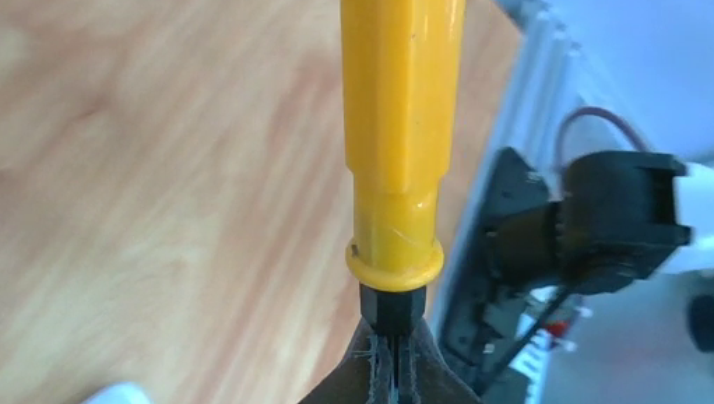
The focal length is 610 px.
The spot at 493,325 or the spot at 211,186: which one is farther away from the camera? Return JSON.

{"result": "spot at 493,325"}

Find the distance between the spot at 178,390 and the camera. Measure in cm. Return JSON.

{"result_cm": 31}

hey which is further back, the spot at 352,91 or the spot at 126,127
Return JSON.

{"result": "spot at 126,127"}

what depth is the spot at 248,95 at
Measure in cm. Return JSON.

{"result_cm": 39}

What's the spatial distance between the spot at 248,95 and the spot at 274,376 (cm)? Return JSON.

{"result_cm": 17}

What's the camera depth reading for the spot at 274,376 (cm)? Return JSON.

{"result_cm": 34}

